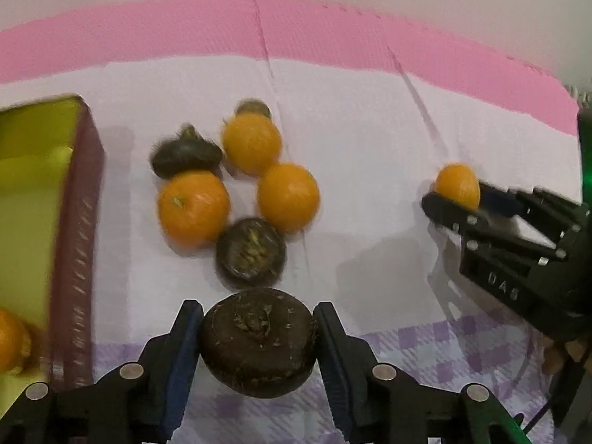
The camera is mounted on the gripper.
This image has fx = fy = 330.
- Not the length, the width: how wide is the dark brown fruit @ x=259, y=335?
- about 0.039 meters
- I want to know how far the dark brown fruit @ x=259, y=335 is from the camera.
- about 0.102 meters
